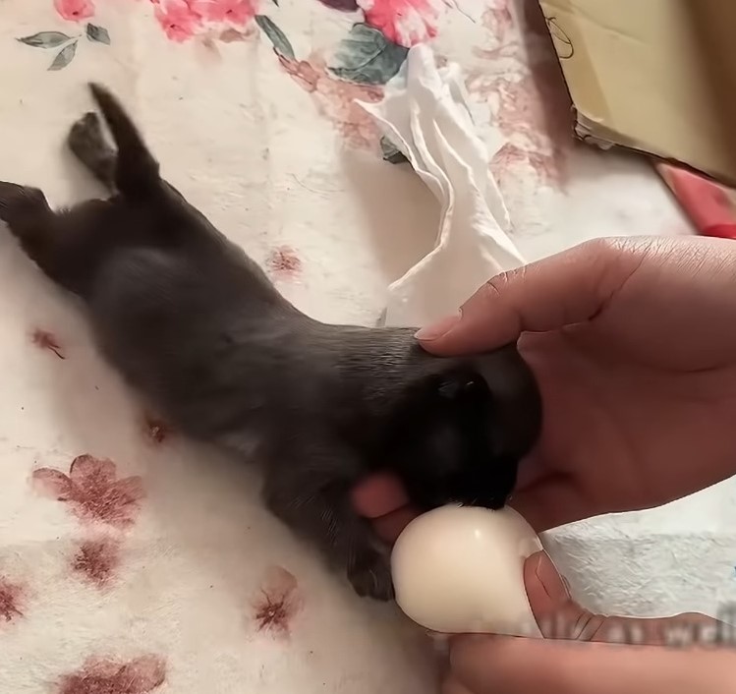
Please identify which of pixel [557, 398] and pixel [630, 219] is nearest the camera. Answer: pixel [557, 398]
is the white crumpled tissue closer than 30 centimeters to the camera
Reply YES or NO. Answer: NO
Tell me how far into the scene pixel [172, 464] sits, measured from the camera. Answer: 42.6 centimeters
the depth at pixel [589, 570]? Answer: 43.9 centimeters
